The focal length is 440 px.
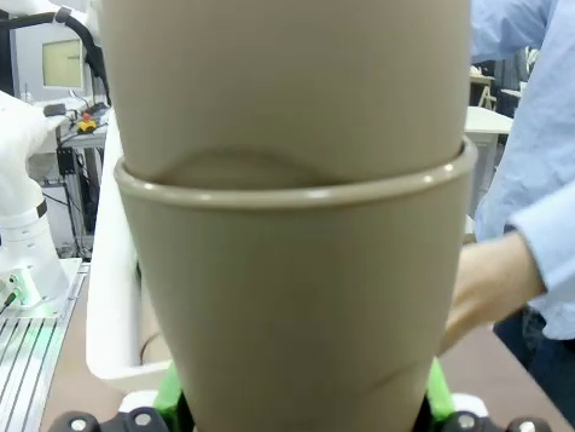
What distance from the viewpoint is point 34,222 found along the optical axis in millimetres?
771

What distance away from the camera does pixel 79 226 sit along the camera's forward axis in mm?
2397

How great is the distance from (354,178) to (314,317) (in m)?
0.02

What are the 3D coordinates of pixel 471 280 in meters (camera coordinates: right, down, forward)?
(0.128, 0.044, 0.281)

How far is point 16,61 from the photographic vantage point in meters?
3.02

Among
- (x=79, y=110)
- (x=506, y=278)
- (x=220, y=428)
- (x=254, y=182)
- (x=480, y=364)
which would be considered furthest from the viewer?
(x=79, y=110)

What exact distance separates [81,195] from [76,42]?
1.10 metres

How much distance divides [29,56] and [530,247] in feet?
12.21

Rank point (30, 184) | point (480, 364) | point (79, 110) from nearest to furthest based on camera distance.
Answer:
point (480, 364) < point (30, 184) < point (79, 110)

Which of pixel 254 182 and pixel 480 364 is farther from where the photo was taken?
pixel 480 364

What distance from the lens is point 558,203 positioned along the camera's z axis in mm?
285

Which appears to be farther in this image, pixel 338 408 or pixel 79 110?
pixel 79 110

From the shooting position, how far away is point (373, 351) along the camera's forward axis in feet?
0.24

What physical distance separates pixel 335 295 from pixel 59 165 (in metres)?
2.57

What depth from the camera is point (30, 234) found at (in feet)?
2.53

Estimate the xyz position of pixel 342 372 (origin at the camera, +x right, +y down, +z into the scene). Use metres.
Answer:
(0.010, 0.028, 0.074)

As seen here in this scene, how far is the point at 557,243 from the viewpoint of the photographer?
0.908ft

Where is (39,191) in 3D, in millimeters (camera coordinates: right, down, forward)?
(-502, -49, 781)

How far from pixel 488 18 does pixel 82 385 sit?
31.26 inches

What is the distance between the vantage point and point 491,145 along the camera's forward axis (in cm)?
215.2

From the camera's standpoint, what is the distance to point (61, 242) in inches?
94.30

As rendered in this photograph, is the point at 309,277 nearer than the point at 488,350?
Yes

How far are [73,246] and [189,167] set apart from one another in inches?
105.16
